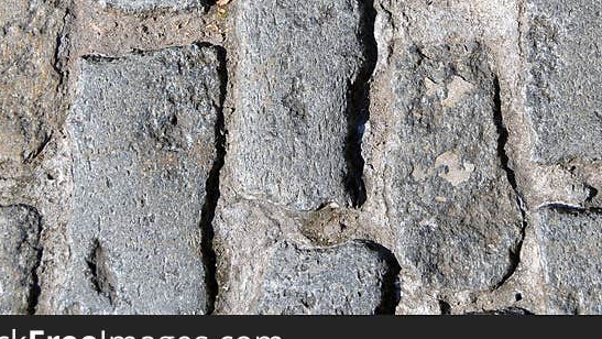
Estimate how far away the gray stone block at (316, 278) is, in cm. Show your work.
Endpoints: (260, 283), (396, 283)
Actual size ≈ 10.4 cm
Size in pixels = 396 - 260 = 136 px
Focal length ≈ 2140 px
Depth = focal length * actual size / size in pixels = 2140 * 10.4 / 136 = 163.6 cm
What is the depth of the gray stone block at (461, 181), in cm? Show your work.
Endpoints: (421, 45), (472, 293)
Actual size ≈ 19.5 cm
Size in pixels = sqrt((472 - 421)^2 + (293 - 45)^2) = 253 px
Depth = focal length * actual size / size in pixels = 2140 * 19.5 / 253 = 164.9 cm
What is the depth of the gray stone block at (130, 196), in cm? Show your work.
Endpoints: (150, 51), (135, 315)
Actual size ≈ 20.3 cm
Size in pixels = sqrt((150 - 135)^2 + (315 - 51)^2) = 264 px
Depth = focal length * actual size / size in pixels = 2140 * 20.3 / 264 = 164.6 cm
